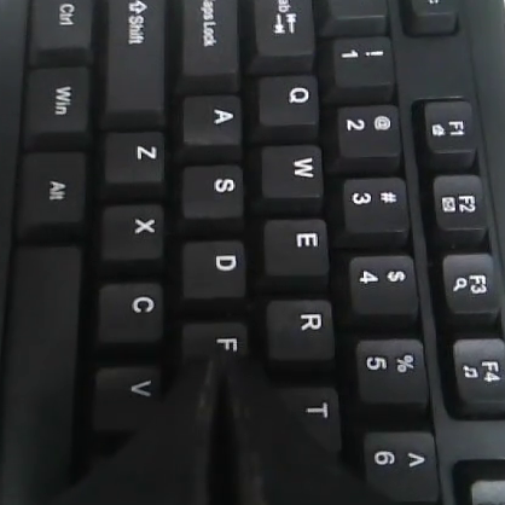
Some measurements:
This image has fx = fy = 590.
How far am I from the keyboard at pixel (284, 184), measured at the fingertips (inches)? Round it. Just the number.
2

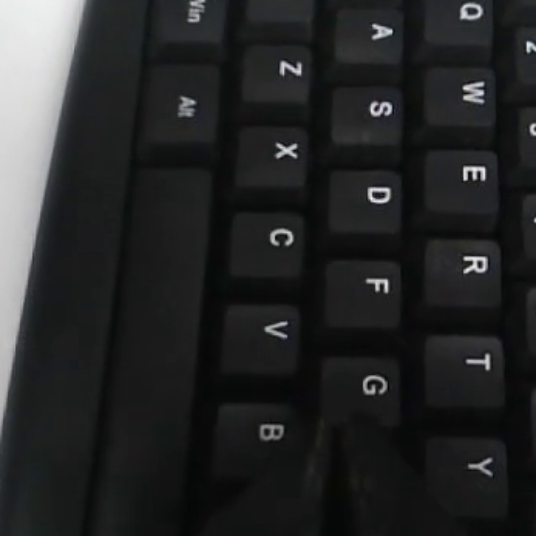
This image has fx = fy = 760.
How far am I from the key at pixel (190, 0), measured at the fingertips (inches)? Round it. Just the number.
4

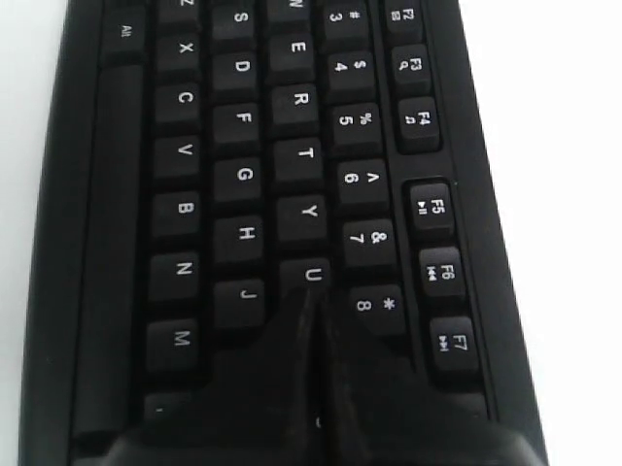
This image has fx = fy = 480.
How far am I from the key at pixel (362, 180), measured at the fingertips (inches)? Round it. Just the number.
2

